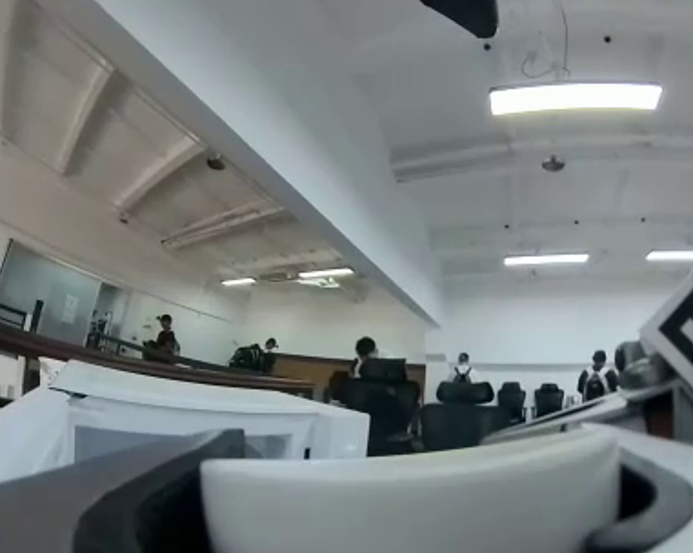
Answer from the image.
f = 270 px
what depth is the surface at (337,230) at
Answer in a sentence.
The camera is separated from the surface at (337,230) by 7.2 feet.
So how far away from us is the surface at (224,313) in this picture? Answer in a sentence.
In this image, the depth of the surface at (224,313) is roughly 19.3 feet.
How much farther from the viewer is the surface at (297,359) than the surface at (293,50)? Answer in a sentence.
The camera's distance to the surface at (297,359) is greater than its distance to the surface at (293,50) by 12.0 feet.
